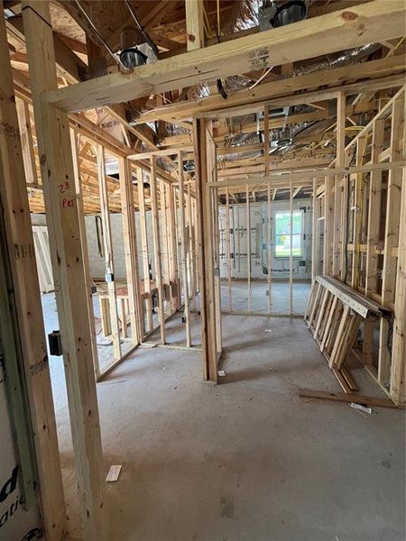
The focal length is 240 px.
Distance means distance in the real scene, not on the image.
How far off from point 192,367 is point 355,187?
3.09 meters

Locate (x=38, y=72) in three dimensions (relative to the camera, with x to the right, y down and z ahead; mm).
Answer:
(-611, -735, 899)

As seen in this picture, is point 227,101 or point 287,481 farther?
point 227,101

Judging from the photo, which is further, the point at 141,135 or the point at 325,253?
the point at 325,253

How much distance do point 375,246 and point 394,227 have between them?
375 millimetres

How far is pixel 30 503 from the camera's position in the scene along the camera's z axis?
112 cm

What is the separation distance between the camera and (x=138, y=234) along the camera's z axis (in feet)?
30.3

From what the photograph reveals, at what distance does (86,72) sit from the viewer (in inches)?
75.1

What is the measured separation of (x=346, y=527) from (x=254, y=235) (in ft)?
23.7

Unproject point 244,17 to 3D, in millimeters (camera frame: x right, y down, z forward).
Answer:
(281, -1731, 1657)

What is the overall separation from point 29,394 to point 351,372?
2872 mm

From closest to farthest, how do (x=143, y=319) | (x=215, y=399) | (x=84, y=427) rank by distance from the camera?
(x=84, y=427), (x=215, y=399), (x=143, y=319)

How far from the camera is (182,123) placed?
2.64m

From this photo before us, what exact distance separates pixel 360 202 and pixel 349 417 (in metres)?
2.42

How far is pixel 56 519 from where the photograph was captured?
3.94 feet

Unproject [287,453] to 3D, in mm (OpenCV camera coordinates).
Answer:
(580, 1262, 1665)

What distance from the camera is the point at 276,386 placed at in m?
2.44

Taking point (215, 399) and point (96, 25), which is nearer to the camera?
point (96, 25)

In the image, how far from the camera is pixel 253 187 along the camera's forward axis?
6.17 m

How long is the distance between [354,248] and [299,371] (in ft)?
5.43

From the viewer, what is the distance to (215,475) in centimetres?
154

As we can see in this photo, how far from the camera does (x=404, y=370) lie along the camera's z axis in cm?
204

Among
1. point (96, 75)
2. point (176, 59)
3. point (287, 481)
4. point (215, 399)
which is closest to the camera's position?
point (176, 59)
